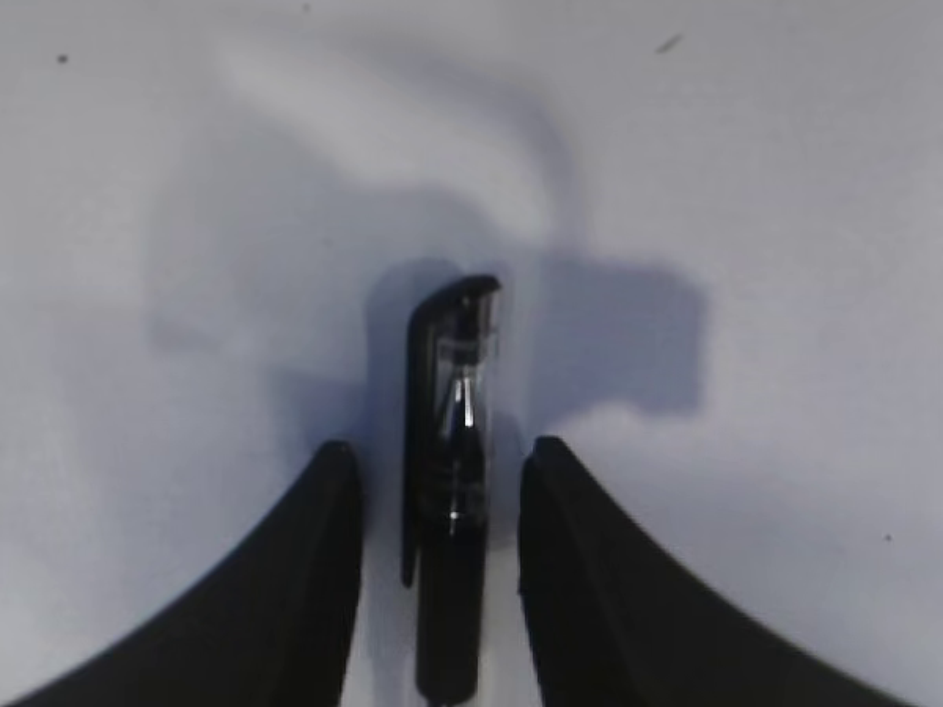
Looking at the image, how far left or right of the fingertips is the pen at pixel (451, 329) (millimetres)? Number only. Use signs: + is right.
+2
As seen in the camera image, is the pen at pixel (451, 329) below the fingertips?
no
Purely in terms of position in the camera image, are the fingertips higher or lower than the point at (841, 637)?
higher
